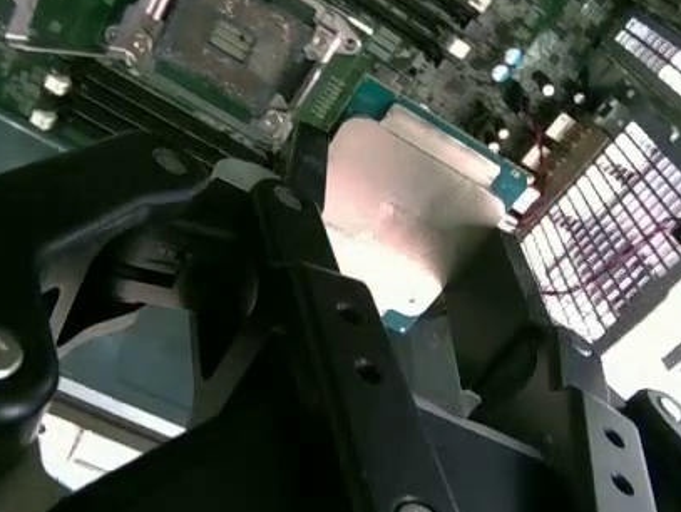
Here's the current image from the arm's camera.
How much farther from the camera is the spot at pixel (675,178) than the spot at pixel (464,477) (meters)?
0.160 meters

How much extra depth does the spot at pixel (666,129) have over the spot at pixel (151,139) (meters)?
0.145 meters

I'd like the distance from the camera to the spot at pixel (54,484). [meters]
0.066 meters

